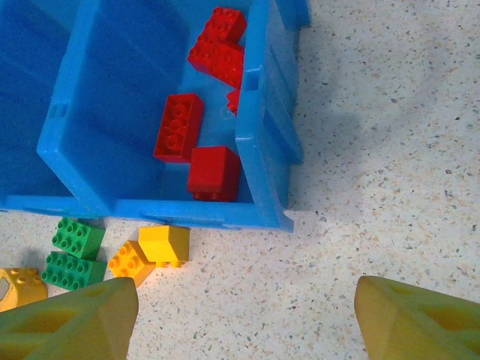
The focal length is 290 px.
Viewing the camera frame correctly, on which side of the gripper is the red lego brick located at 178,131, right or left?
left
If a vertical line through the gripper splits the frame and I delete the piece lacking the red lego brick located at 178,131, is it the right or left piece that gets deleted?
right
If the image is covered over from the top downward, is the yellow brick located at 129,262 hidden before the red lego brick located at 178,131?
no
